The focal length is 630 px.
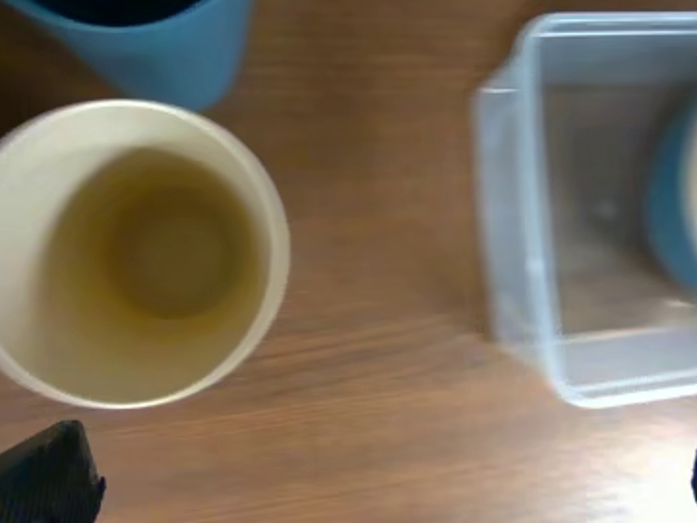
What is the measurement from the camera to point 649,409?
1.308 ft

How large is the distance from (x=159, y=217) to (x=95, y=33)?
163 mm

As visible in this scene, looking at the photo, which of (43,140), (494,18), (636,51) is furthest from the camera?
(494,18)

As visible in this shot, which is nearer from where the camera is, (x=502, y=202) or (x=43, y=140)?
(x=43, y=140)

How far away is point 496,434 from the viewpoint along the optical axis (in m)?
0.383

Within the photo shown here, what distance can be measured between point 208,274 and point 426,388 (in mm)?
143

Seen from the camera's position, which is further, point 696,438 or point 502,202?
point 696,438

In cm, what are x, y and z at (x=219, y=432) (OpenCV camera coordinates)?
(-7.0, 9.5, 36.0)

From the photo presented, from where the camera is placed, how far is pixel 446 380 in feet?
1.241

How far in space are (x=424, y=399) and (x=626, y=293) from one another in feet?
0.487

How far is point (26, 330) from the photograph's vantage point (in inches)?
8.21

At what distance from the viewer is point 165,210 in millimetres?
343

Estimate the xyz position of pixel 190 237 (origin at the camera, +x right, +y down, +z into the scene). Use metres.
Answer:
(-0.084, -0.013, 0.345)

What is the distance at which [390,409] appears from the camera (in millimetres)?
374

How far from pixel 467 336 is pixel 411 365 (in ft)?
0.127

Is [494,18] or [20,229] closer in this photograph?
[20,229]

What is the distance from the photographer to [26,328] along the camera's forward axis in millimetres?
208

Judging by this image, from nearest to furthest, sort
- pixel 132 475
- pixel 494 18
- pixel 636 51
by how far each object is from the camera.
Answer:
pixel 636 51 < pixel 132 475 < pixel 494 18

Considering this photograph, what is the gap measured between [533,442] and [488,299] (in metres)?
0.094

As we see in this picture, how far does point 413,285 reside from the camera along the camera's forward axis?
375 millimetres

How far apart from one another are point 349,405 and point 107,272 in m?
0.151

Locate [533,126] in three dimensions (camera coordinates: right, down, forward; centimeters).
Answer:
(8.4, -6.1, 27.7)

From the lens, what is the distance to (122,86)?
0.302m
